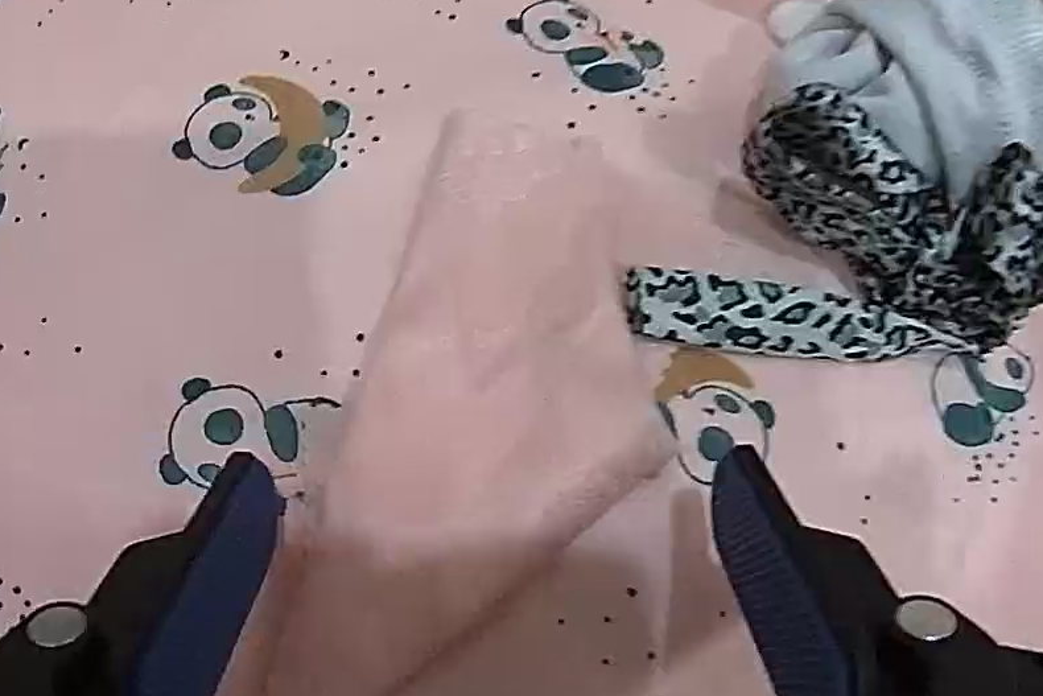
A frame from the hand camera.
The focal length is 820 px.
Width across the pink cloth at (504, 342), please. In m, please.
Best guess: 0.047 metres.
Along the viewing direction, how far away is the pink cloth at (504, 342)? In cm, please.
Approximately 14.5 centimetres.
